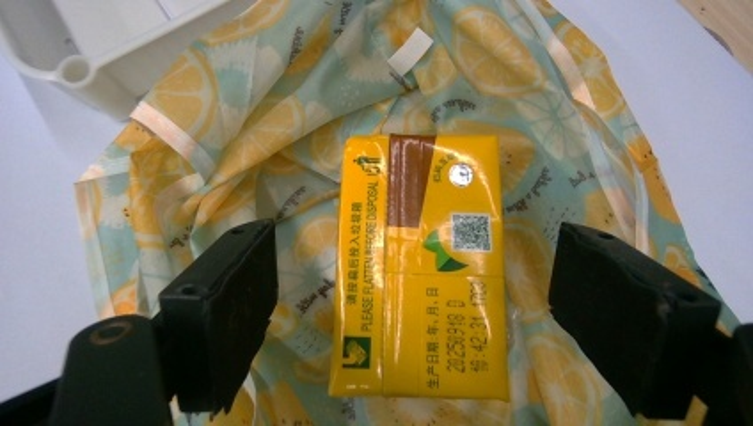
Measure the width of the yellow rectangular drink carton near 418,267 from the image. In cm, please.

About 3.8 cm

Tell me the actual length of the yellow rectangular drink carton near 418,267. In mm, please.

About 62 mm

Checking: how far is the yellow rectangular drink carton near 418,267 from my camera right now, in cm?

About 9.1 cm

